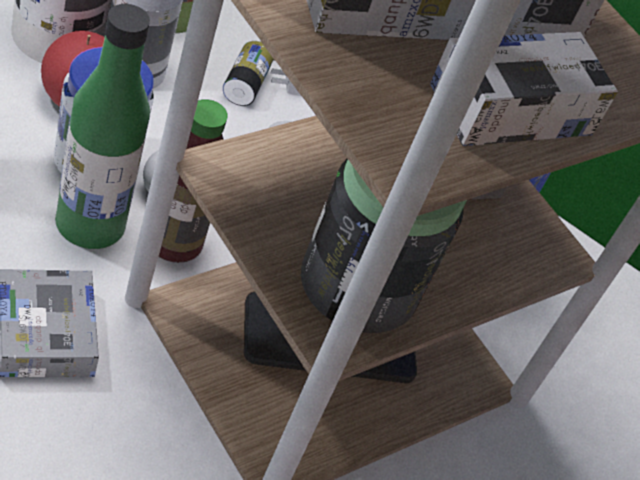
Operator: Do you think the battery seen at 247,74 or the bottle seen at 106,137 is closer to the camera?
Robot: The bottle.
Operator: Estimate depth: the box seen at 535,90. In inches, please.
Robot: 29.4 inches.
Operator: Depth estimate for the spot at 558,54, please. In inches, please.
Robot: 30.4 inches.
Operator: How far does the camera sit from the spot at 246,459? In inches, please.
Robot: 38.7 inches.
